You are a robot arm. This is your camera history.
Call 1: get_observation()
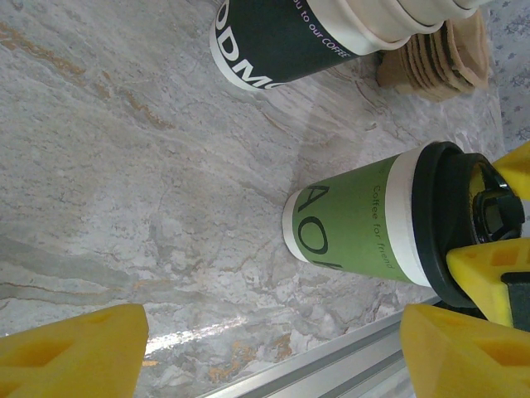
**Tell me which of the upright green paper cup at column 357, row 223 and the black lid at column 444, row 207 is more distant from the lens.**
The upright green paper cup.

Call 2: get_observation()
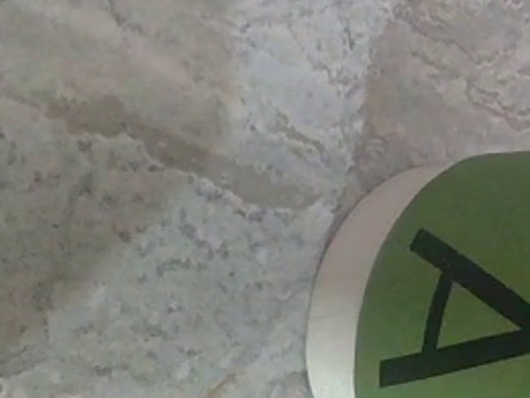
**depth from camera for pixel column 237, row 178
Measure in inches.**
4.9 inches.

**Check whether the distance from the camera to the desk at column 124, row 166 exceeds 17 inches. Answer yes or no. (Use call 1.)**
No.

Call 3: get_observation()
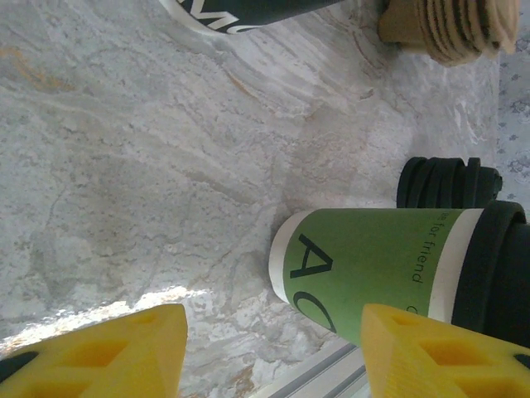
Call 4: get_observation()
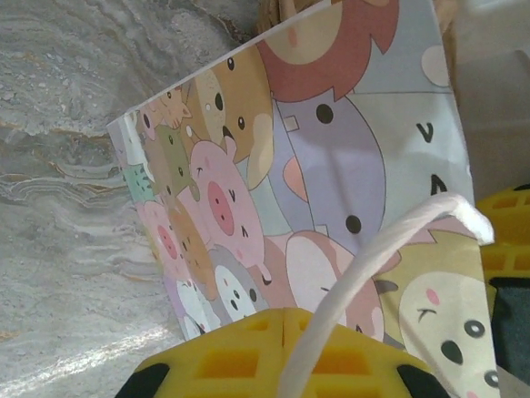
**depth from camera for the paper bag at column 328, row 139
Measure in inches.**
4.5 inches.

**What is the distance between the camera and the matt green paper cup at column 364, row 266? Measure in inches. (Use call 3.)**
5.6 inches.

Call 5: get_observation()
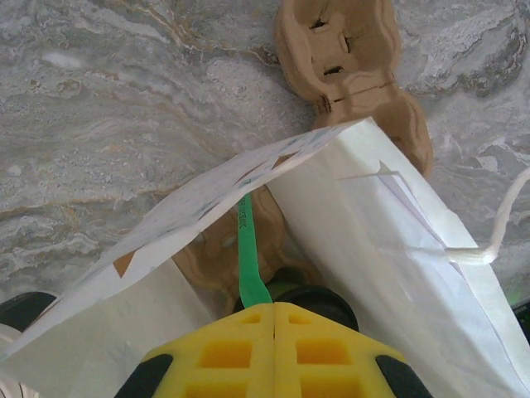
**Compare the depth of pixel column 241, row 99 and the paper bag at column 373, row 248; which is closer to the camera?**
The paper bag at column 373, row 248.

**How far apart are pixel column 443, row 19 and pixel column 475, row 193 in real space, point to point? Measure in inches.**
8.7 inches.

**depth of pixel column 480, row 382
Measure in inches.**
5.7 inches.

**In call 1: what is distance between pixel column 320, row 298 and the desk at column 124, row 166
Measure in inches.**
7.3 inches.

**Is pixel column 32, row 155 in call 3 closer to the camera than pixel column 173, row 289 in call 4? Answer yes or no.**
Yes.

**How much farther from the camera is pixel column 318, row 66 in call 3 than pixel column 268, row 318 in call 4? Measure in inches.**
5.6 inches.

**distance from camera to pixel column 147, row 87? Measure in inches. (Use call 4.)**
12.1 inches.

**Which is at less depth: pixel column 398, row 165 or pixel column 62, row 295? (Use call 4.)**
Pixel column 398, row 165.

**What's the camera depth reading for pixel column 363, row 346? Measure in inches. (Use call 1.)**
12.0 inches.

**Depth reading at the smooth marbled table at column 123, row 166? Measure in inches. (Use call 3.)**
5.4 inches.

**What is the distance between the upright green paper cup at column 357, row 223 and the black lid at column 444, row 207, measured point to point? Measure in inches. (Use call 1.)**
1.9 inches.

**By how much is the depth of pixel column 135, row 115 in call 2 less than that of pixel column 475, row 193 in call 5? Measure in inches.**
12.1 inches.

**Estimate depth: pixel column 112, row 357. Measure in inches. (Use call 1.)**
3.0 inches.

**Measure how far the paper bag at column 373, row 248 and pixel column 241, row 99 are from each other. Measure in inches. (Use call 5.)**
9.7 inches.

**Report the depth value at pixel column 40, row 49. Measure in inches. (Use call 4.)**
10.2 inches.

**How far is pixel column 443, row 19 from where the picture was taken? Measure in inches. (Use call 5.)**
15.4 inches.

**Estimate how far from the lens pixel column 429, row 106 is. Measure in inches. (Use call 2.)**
5.9 inches.

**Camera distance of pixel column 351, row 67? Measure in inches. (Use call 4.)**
3.9 inches.

